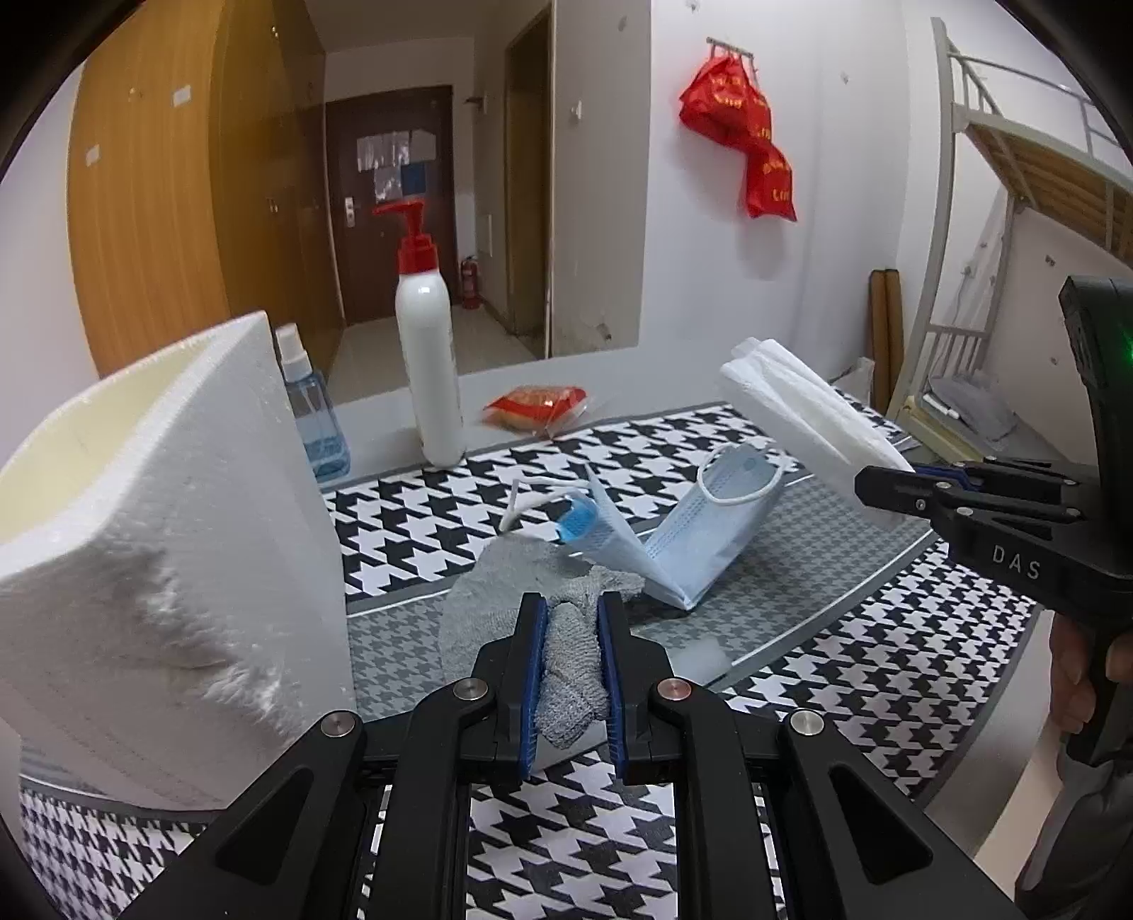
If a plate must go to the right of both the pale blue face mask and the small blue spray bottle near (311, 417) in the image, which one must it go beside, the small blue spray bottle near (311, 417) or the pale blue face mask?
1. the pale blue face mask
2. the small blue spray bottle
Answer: 1
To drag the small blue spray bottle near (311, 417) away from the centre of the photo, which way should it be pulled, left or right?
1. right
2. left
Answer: 2
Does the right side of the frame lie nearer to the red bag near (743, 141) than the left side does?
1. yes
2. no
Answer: 1
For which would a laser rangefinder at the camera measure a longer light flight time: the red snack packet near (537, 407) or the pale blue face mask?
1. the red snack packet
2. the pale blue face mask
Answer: 1
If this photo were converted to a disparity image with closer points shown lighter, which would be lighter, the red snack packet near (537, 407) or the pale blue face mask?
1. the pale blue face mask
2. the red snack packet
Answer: 1
